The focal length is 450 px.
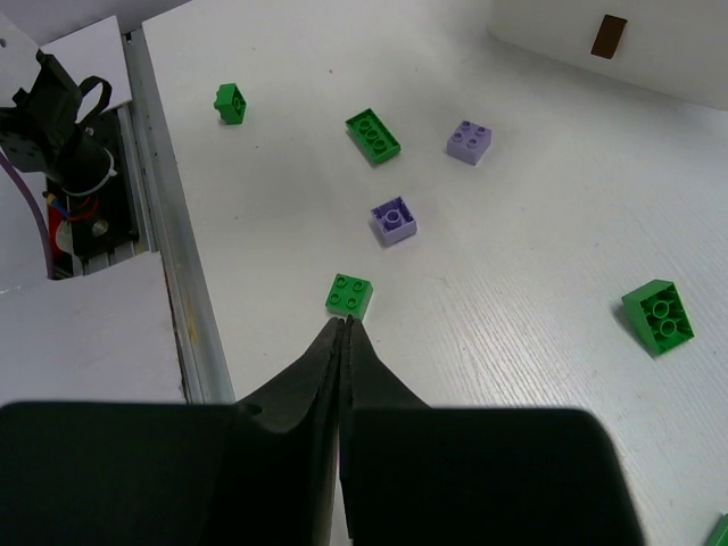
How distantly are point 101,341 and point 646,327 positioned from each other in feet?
1.561

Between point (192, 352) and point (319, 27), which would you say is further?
point (319, 27)

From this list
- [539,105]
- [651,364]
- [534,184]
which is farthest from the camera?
[539,105]

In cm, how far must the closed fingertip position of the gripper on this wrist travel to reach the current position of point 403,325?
24.0

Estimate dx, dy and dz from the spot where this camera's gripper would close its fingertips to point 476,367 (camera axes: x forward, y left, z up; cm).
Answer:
(21.0, -9.6, -5.5)

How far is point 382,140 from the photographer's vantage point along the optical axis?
458 millimetres

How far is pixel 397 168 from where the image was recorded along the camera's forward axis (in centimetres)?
45.3

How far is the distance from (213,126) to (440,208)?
293 millimetres

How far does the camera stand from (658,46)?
0.380 metres

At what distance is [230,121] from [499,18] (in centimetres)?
31.4

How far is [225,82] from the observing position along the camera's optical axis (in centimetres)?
55.3

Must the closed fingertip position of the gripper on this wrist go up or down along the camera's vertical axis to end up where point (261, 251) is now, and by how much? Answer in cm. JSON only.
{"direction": "up", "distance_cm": 4.4}

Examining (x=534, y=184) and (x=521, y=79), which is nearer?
(x=534, y=184)

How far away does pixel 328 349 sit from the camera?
0.112m

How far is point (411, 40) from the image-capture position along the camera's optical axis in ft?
1.722

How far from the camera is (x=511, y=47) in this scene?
0.491m

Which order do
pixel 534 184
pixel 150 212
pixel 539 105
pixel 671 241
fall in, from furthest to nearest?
1. pixel 150 212
2. pixel 539 105
3. pixel 534 184
4. pixel 671 241

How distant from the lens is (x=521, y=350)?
0.359m

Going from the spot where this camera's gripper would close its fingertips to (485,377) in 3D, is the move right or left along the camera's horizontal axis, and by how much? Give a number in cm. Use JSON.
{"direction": "right", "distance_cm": 10.3}

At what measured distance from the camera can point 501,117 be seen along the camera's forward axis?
0.456m

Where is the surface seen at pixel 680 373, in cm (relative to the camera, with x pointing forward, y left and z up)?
(33.1, -23.8, -7.1)

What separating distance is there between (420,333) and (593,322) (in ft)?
0.458

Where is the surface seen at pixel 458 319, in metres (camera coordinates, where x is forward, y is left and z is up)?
(0.379, -0.080, -0.033)

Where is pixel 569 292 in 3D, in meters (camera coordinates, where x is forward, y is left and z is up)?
(0.371, -0.171, -0.011)

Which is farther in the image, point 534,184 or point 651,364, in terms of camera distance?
point 534,184

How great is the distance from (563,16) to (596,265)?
237mm

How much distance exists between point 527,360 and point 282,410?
12.50 inches
